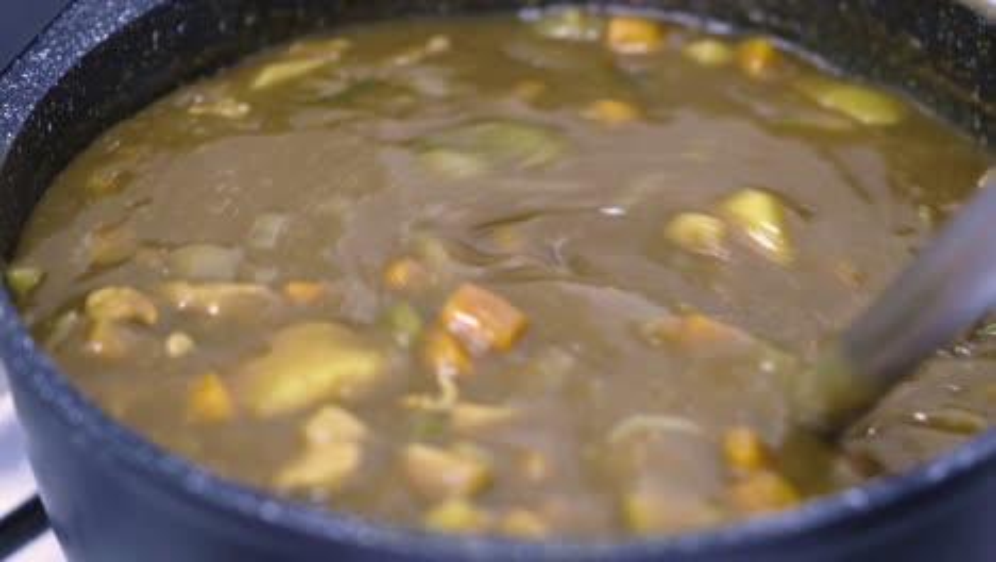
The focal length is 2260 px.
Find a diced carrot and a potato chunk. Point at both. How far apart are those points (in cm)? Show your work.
Diced carrot: at (482, 318), depth ~ 53.9 cm
Potato chunk: at (309, 369), depth ~ 52.4 cm
Offset in the image plane ~ 4.2 cm
Depth offset = 53.9 - 52.4 = 1.5 cm
Straight-line distance = sqrt(offset in the image plane**2 + depth offset**2) = sqrt(4.2**2 + 1.5**2) = 4.5 cm
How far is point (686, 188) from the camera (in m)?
0.599
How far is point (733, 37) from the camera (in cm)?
69.3
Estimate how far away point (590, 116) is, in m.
0.637
